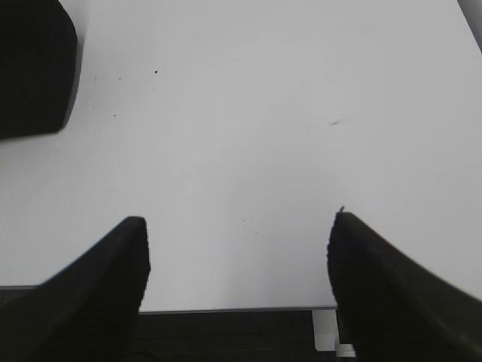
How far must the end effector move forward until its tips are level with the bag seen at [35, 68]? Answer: 11.6in
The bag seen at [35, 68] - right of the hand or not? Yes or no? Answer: No
